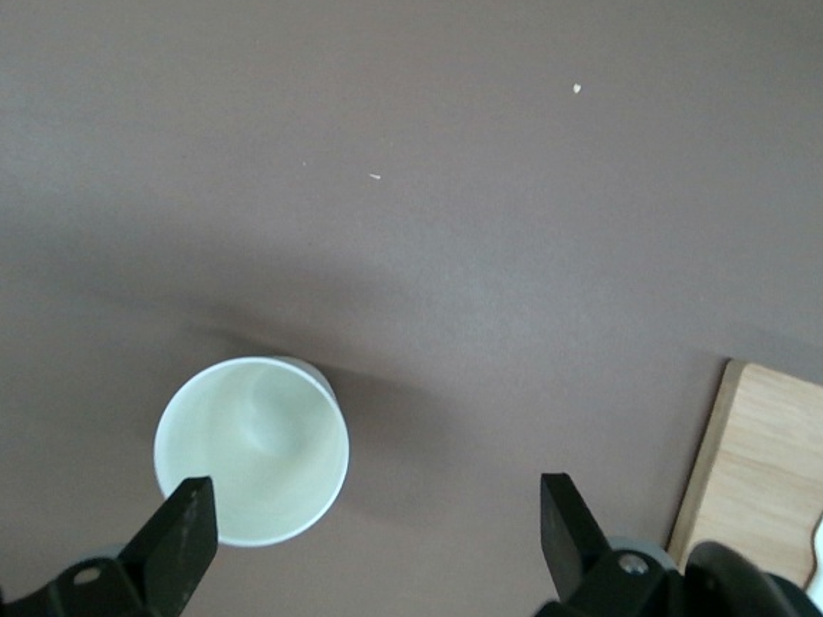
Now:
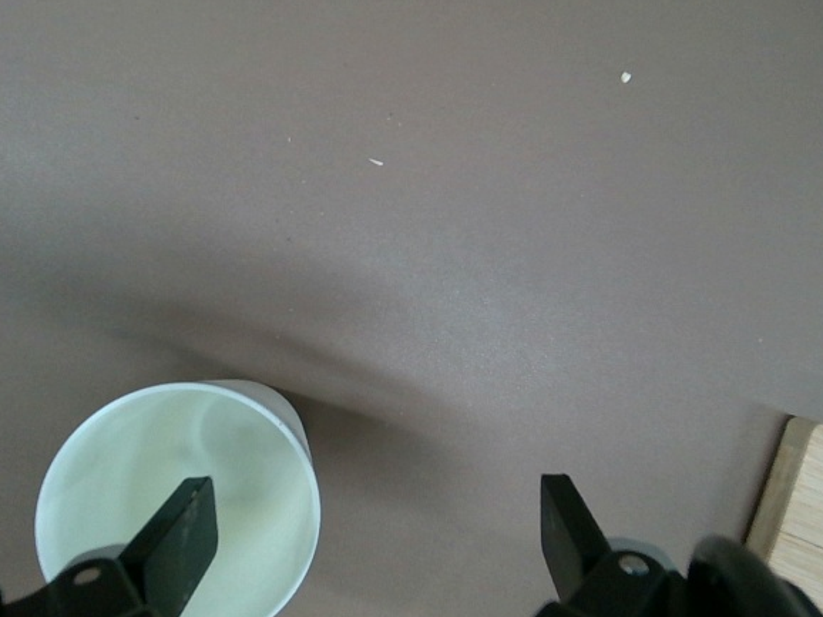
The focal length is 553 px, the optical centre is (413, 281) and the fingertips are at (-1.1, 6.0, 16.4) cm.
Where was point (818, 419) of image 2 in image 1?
[750, 359]
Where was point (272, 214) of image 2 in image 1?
[294, 224]
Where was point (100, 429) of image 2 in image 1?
[187, 396]
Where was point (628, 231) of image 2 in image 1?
[585, 216]
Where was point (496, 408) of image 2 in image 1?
[485, 366]
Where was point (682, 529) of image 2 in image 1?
[643, 456]
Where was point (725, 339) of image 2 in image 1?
[671, 299]
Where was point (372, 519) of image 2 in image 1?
[391, 458]
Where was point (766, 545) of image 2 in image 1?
[709, 461]
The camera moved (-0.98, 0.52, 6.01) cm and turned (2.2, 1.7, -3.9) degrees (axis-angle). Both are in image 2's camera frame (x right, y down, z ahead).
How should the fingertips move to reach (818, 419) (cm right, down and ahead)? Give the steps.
In image 1: (750, 359)
Lens distortion: small
Without the rotation = (750, 359) rotated by (-2.2, -1.7, 3.9) degrees = (723, 401)
Parallax in x = 723 − 818 = -95 px
Pixels from centre = 723 − 413 = 310 px
Depth = (focal length × move right − pixels from centre × move ahead) ÷ parallax = (553 × (-0.98) − 310 × 6.01) ÷ (-95) = (-541.94 − 1863.1) ÷ (-95) = -2405.04 ÷ (-95) = 25.3 cm
Right of the camera ≈ 18.8 cm
Down from the camera ≈ 6.4 cm
From the fingertips = (right, down, depth) − fingertips = (18.8, 6.4, 25.3) − (-1.1, 6.0, 16.4) = (19.9, 0.4, 8.9) cm
Between the fingers? no
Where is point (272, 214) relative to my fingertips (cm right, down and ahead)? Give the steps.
In image 1: (294, 224)
Lens distortion: small
Without the rotation = (294, 224) rotated by (-2.2, -1.7, 3.9) degrees = (281, 237)
Parallax in y = 237 − 214 = 23 px
Pixels from centre = 237 − 281 = -44 px
Depth = (focal length × move down − pixels from centre × move ahead) ÷ parallax = (553 × 0.52 − (-44) × 6.01) ÷ 23 = (287.56 − (-264.44)) ÷ 23 = 552 ÷ 23 = 24.0 cm
Right of the camera = (x − centre x) × depth ÷ focal length = (272 − 413) × 24.0 ÷ 553 = -6.1 cm
Down from the camera = (y − centre y) × depth ÷ focal length = (214 − 281) × 24.0 ÷ 553 = -2.9 cm
From the fingertips = (right, down, depth) − fingertips = (-6.1, -2.9, 24.0) − (-1.1, 6.0, 16.4) = (-5.0, -8.9, 7.6) cm
Between the fingers? no
